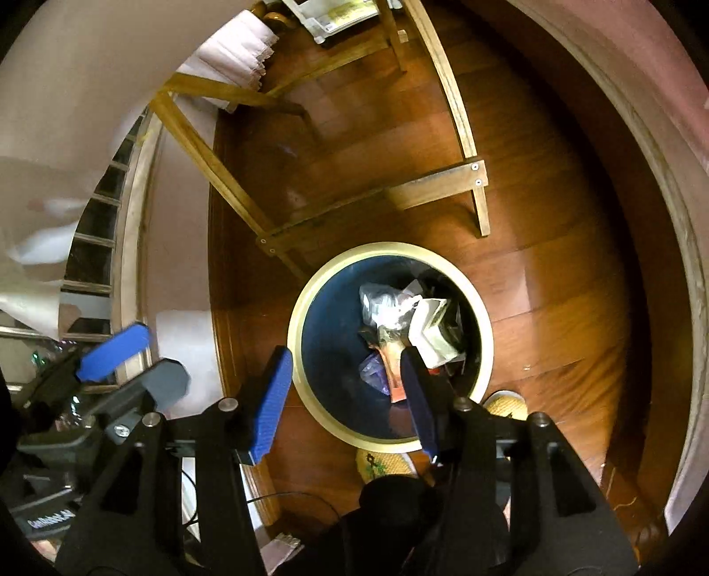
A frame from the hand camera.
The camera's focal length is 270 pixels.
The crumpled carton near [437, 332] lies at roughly 311 mm from the camera.
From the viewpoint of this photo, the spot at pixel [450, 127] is 523 mm away.
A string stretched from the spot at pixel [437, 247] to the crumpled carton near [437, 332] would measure 240 mm.
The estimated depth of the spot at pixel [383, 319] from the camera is 392 mm.
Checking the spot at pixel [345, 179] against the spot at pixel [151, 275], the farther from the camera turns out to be the spot at pixel [345, 179].
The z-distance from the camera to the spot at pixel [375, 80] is 619 mm.
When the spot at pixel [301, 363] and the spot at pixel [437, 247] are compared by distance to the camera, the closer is the spot at pixel [301, 363].
